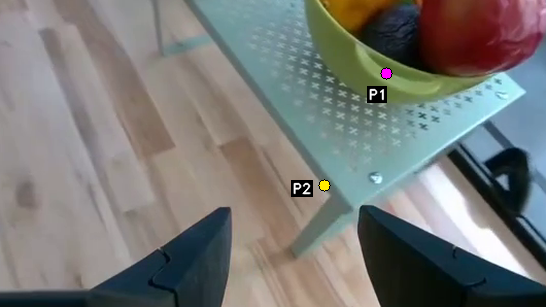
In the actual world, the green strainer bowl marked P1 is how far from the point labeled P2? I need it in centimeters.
8.5cm.

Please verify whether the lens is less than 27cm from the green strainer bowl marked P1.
Yes.

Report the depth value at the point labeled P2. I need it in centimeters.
23.6cm.

